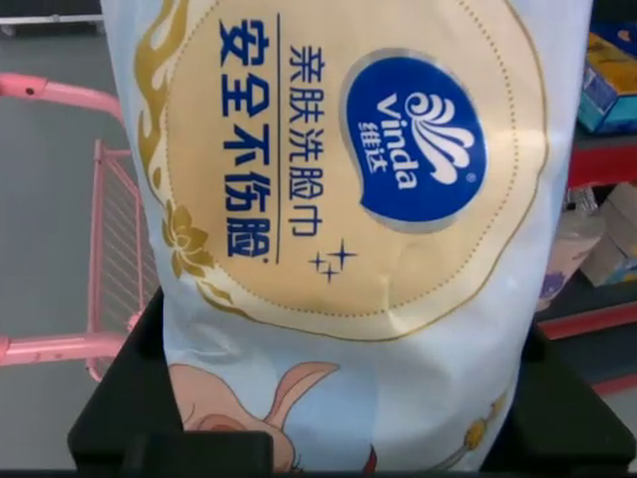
Along the viewing axis, the point at (x=569, y=351) lies beyond the point at (x=576, y=288) by 13.8 inches.
The scene depth at the point at (x=573, y=345) is 48.9 inches.
From the lens, the point at (x=603, y=40) is about 19.5 inches away.
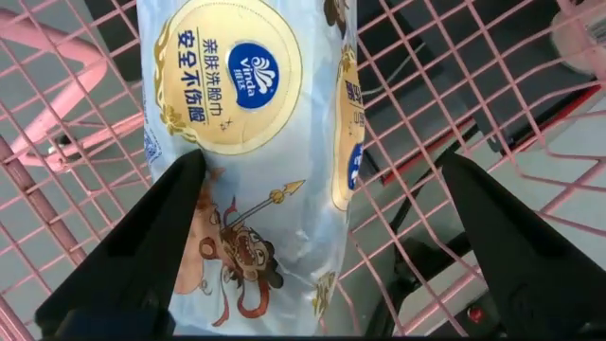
The scene depth at the point at (x=26, y=300) is 30.9 inches.
From the lens, the point at (x=231, y=197) is about 4.9 inches away.
